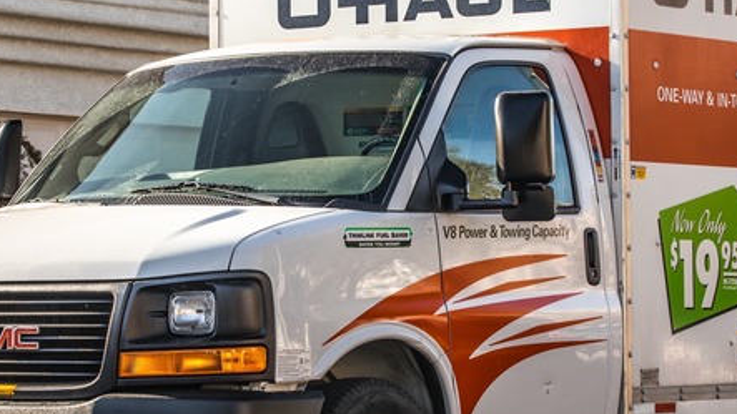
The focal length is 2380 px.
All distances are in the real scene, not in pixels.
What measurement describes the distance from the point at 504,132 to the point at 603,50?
1186 mm

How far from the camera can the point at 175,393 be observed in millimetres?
9158

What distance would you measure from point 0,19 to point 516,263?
1071cm

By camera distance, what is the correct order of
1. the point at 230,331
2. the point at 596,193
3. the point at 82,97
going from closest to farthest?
1. the point at 230,331
2. the point at 596,193
3. the point at 82,97

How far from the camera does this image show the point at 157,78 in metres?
11.2

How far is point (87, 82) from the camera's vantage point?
2100cm

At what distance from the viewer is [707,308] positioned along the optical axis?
11.5 meters

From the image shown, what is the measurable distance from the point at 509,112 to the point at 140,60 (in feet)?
38.9

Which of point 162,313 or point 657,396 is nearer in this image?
point 162,313

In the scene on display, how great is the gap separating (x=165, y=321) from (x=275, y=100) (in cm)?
167

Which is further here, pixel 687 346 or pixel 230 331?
pixel 687 346

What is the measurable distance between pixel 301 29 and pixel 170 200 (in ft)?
6.54

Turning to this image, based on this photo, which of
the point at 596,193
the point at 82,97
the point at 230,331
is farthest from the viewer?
the point at 82,97

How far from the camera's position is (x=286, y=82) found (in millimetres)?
10639

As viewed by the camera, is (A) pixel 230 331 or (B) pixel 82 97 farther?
(B) pixel 82 97

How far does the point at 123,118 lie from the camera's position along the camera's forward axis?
1099 cm

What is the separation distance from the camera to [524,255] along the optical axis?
10.4m

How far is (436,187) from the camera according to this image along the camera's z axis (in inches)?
399

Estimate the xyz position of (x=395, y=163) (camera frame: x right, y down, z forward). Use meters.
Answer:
(0.11, -0.18, 10.03)

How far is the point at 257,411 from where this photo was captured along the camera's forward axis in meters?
9.12

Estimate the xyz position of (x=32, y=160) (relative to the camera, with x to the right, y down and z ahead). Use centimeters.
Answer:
(-236, -33, 1677)

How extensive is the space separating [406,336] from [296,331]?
662 millimetres

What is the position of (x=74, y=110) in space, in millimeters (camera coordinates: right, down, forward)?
(-2564, -840, 20783)
